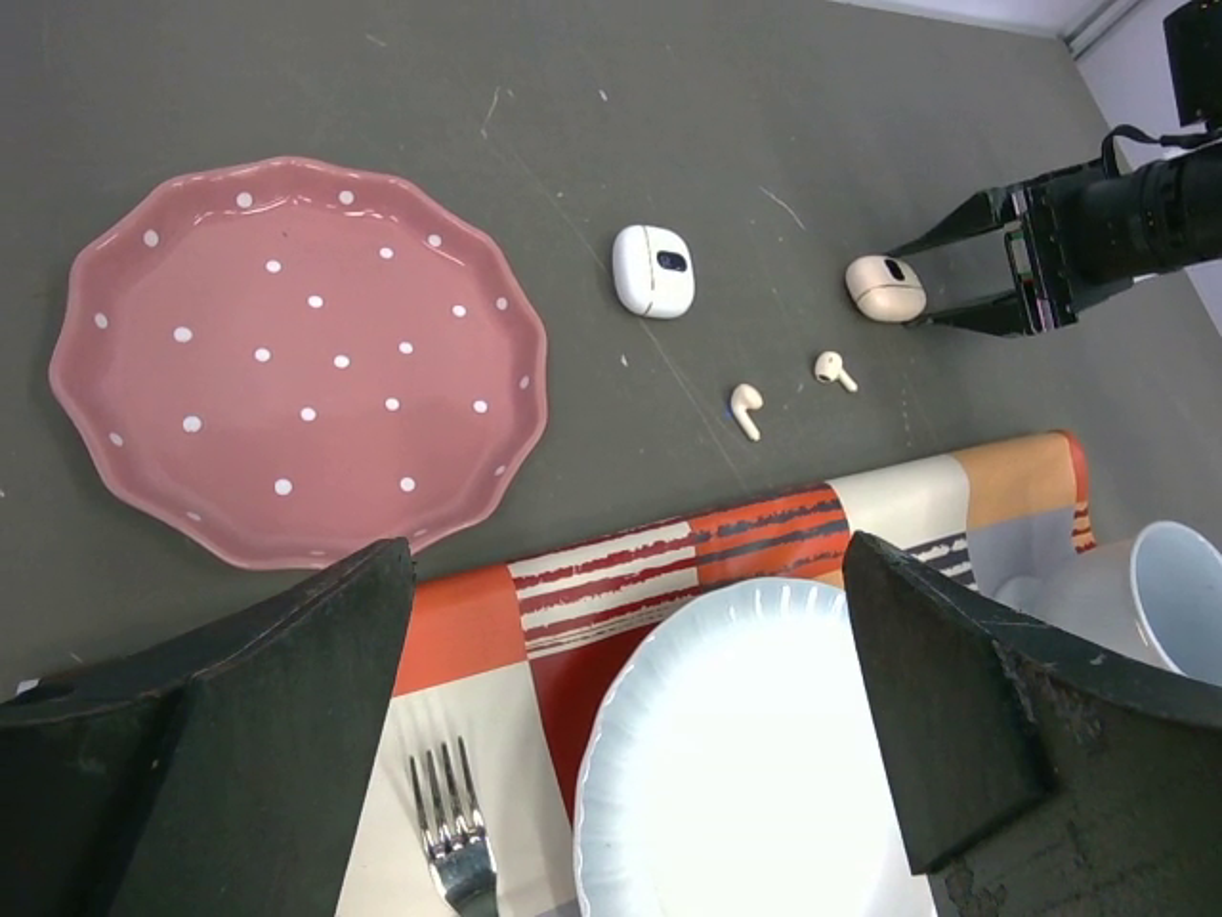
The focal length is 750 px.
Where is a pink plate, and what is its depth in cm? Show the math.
Position in the image: (298, 358)
Opposite edges: (62, 401), (538, 322)
Apparent size = √((538 − 62)² + (401 − 322)²) = 483 px
Actual size ≈ 19.5 cm
Depth = focal length × actual size / apparent size = 750 × 19.5 / 483 = 30.3 cm
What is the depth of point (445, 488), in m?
0.332
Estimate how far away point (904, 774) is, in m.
0.117
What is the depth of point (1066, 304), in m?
0.415
